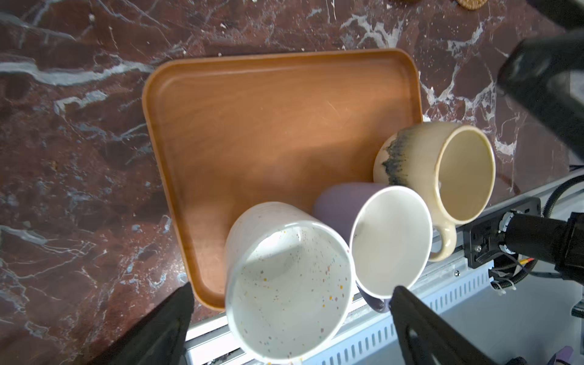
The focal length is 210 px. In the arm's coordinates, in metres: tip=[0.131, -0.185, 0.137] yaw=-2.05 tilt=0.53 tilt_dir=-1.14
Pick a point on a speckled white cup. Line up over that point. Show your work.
Speckled white cup: pixel (290, 268)
Going straight down, the gripper lands at: (247, 226)
Offset right in the picture ≈ 0.044 m
Offset up in the picture ≈ -0.043 m
Picture right, in the arm's axes = (cos(yaw), sin(yaw)) = (cos(-2.05), sin(-2.05)) = (-0.461, -0.887)
Picture up, in the arm's axes = (-sin(yaw), cos(yaw)) = (0.887, -0.461)
Move = offset right × picture right + offset up × picture up = 0.044 × (-0.461, -0.887) + (-0.043) × (0.887, -0.461) = (-0.058, -0.019) m
Goal = tip + move = (0.131, -0.185) + (-0.058, -0.019) = (0.073, -0.204) m
Distance to move = √((-0.058)² + (-0.019)²) = 0.061 m
Lined up before moving (within 0.02 m)? 0.061 ≥ 0.02, so no
